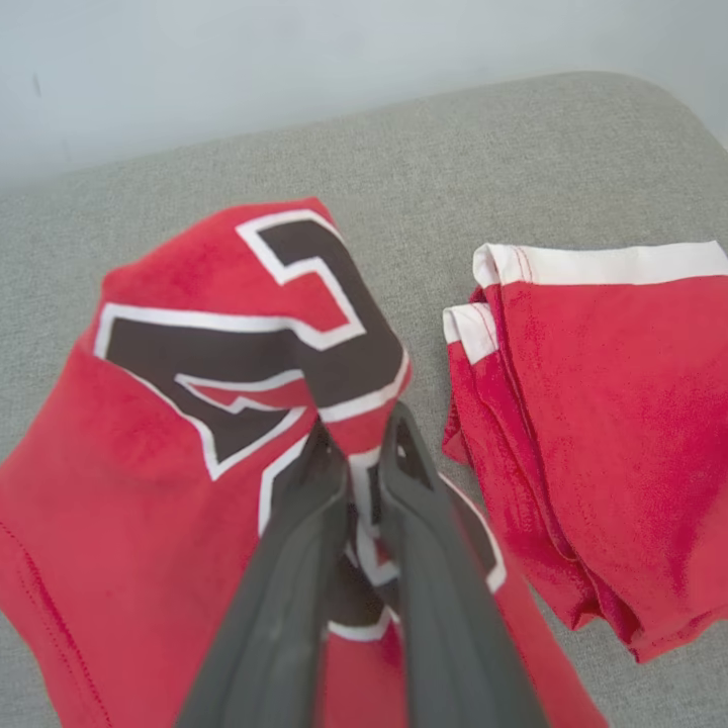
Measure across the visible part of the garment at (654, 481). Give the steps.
True size ≈ 14.9 cm
Endpoints: (542, 249), (720, 617)
Size in the image = √((720 - 542)² + (617 - 249)²) = 409 px
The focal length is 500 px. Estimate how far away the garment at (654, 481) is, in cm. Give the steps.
Depth = focal length × true size / size in the image = 500 × 14.9 / 409 = 18.2 cm
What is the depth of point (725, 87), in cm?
53.5
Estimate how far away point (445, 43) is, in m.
0.430
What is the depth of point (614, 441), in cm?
19.0
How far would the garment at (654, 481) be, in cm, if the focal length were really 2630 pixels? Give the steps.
Depth = focal length × true size / size in the image = 2630 × 14.9 / 409 = 95.8 cm
